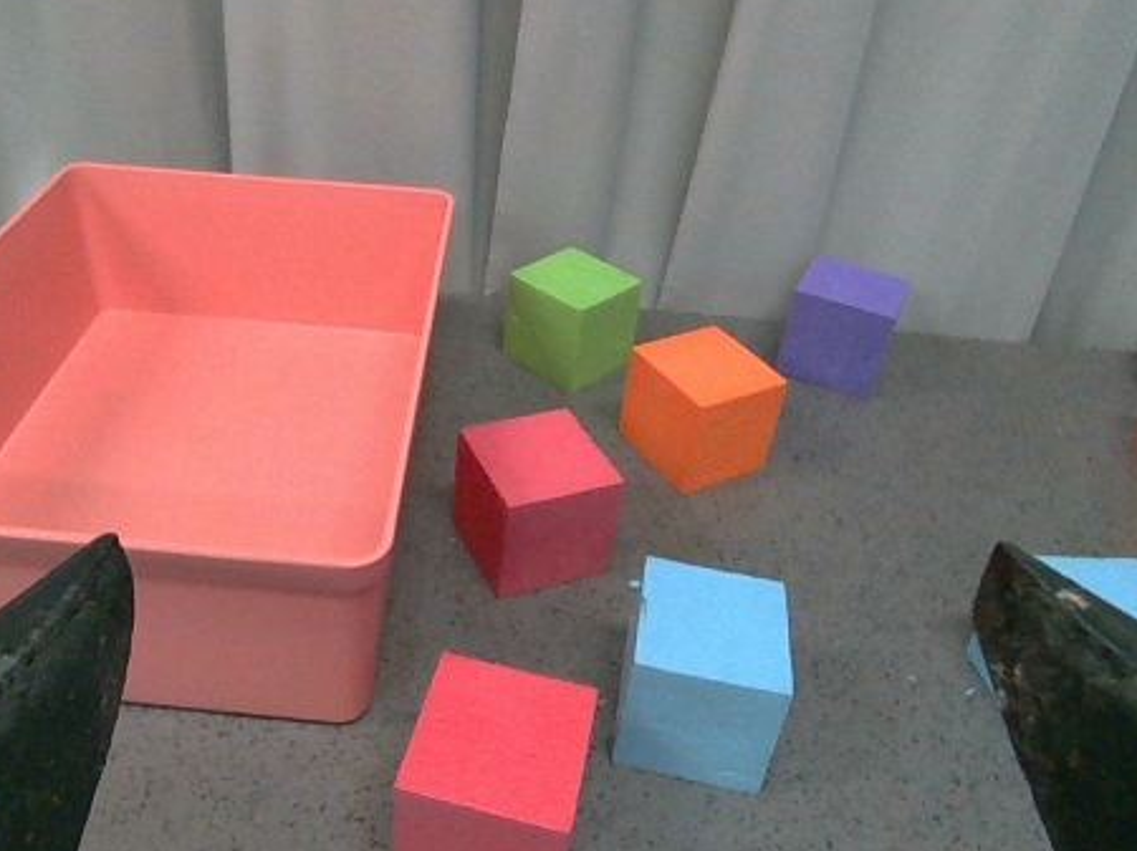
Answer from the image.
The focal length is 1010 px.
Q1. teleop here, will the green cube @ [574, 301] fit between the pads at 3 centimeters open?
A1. No.

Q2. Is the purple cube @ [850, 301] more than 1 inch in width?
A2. Yes.

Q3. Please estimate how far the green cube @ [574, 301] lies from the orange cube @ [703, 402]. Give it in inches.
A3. About 4.8 inches apart.

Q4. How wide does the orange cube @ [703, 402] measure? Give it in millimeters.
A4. My estimate is 85 millimeters.

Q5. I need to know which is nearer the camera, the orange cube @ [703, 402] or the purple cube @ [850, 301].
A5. That would be the orange cube.

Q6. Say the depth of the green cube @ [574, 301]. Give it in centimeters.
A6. Its depth is about 61.8 centimeters.

